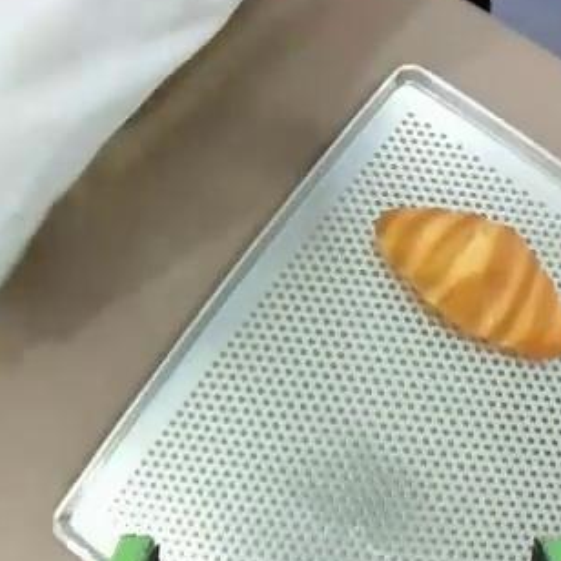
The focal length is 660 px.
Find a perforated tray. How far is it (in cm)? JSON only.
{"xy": [363, 498], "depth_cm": 41.5}
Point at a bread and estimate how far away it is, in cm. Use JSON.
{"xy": [472, 279], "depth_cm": 38.1}
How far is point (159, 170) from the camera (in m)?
0.442
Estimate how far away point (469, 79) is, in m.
0.448
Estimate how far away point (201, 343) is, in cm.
42.7
